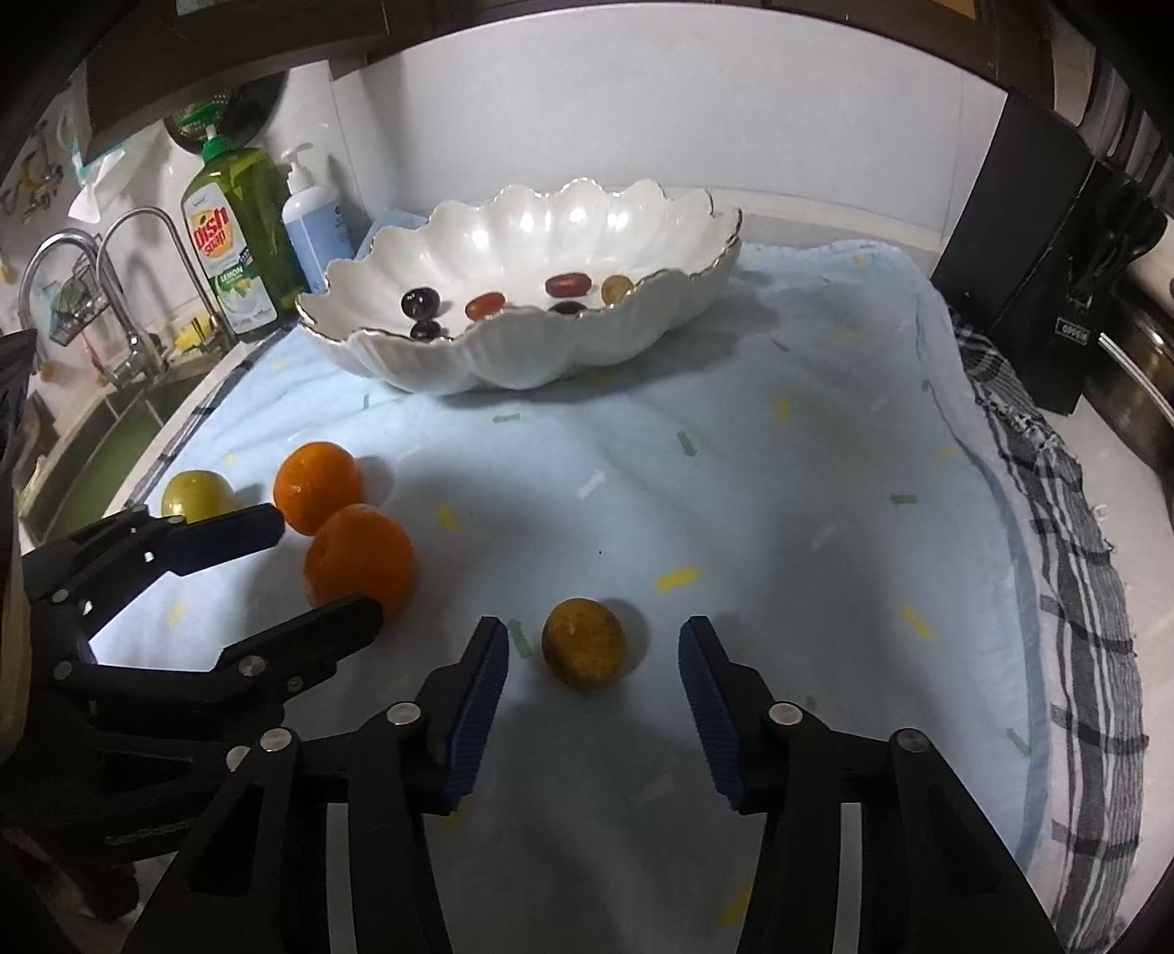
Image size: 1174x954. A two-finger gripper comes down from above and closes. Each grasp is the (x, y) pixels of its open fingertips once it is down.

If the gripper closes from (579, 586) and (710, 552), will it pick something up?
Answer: No

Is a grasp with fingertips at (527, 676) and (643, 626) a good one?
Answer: Yes

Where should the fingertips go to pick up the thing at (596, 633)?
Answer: [[514, 674], [656, 627]]

